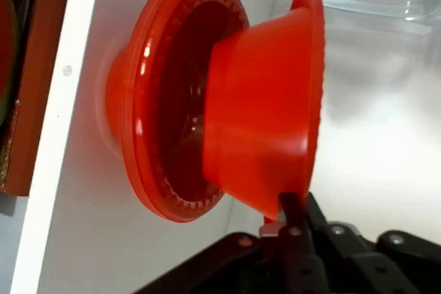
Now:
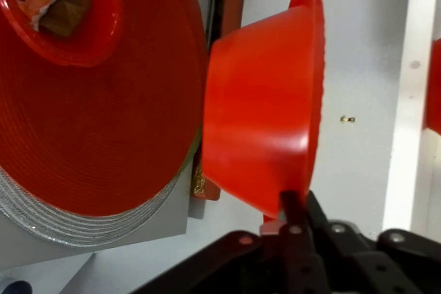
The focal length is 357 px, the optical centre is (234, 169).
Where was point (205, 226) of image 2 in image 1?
[15, 225]
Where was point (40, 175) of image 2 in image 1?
out of view
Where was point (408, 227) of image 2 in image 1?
[35, 292]
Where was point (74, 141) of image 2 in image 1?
out of view
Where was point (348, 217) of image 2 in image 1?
[159, 225]
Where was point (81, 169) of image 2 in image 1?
out of view
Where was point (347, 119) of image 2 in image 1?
hidden
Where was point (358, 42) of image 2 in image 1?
hidden
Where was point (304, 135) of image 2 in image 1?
moved
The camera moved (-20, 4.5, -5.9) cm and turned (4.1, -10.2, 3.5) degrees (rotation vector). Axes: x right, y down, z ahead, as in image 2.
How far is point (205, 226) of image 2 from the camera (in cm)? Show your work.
In image 1: (15, 225)
Lens distortion: small
Corrected for the turn = (15, 225) rotated by (-4.1, 10.2, -3.5) degrees = (96, 256)
Disparity in x = 96 − 205 = -109 px
Pixels from centre = 96 − 234 = -138 px
Depth = (focal length × move right − pixels from centre × move ahead) ÷ disparity = (357 × (-20) − (-138) × (-5.9)) ÷ (-109) = (-7140 − 814.2) ÷ (-109) = -7954.2 ÷ (-109) = 73.0 cm
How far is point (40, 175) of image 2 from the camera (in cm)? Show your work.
In image 1: out of view, so can't triangulate
Estimated depth ≈ 41.5 cm
